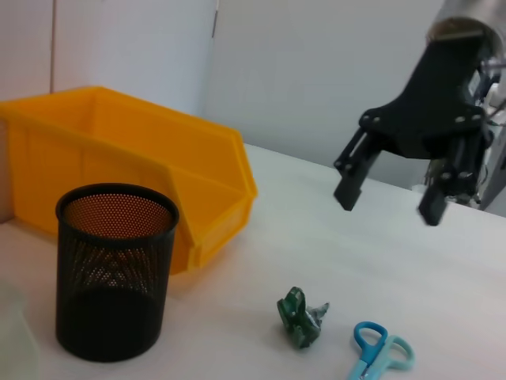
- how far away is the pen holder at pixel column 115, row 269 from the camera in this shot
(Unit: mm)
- 313mm
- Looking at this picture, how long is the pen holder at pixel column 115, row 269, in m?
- 0.128m
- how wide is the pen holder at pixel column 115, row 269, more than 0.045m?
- yes
